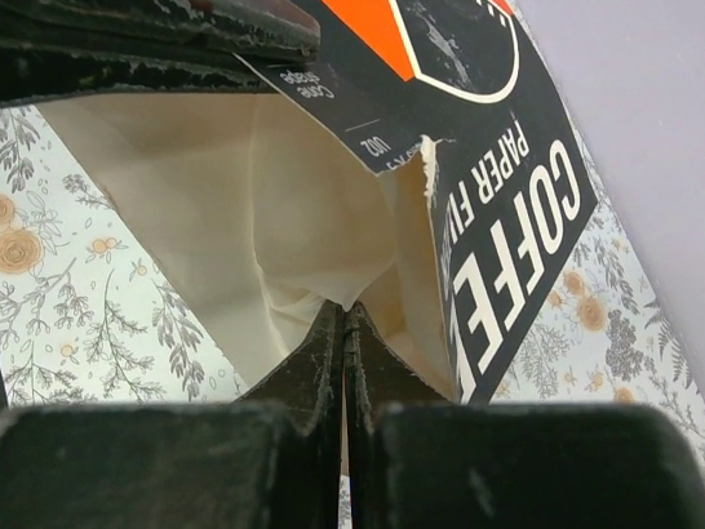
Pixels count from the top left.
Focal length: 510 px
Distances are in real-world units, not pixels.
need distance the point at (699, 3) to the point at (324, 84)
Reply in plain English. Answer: The Euclidean distance from the point at (699, 3) to the point at (324, 84) measures 61.2 centimetres.
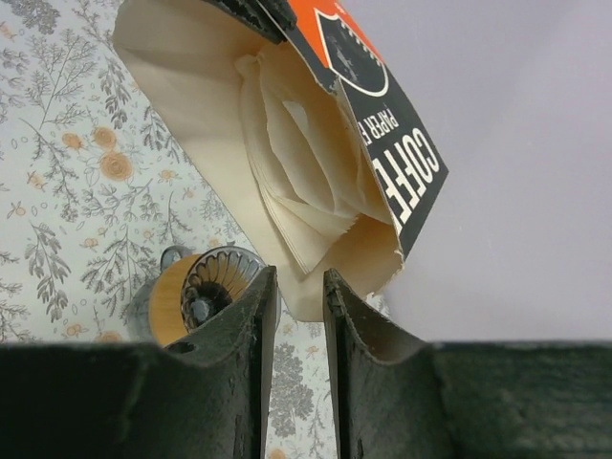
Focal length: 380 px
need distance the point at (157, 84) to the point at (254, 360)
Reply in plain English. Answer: The Euclidean distance from the point at (157, 84) to the point at (254, 360) measures 12.6 centimetres.
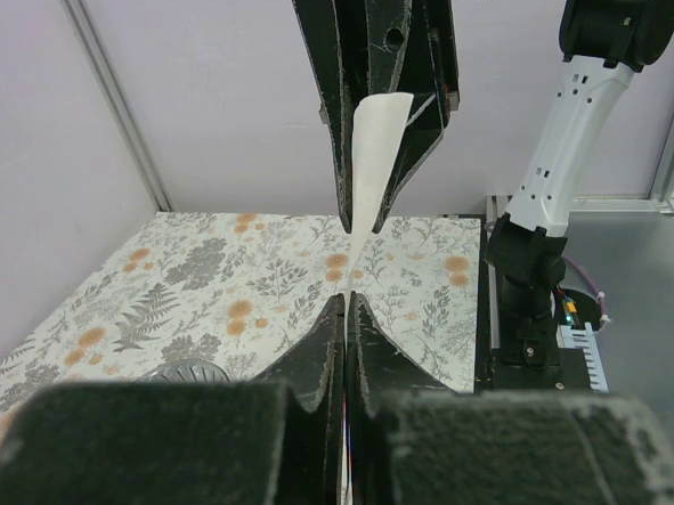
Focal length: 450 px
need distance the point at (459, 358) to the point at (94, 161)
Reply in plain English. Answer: The Euclidean distance from the point at (459, 358) to the point at (94, 161) measures 76.4 centimetres.
